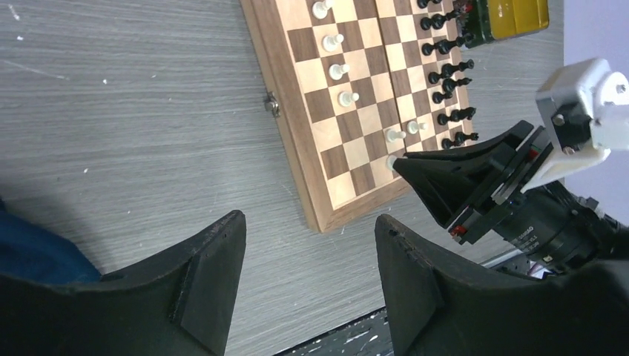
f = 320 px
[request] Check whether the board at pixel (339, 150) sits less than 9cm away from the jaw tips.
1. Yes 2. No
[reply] 2
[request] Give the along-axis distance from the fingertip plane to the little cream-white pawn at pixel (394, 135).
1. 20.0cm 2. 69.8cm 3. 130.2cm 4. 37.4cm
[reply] 1
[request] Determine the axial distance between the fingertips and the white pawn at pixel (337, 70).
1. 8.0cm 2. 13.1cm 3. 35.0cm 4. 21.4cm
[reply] 4
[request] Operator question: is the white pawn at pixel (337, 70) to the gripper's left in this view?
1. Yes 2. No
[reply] 2
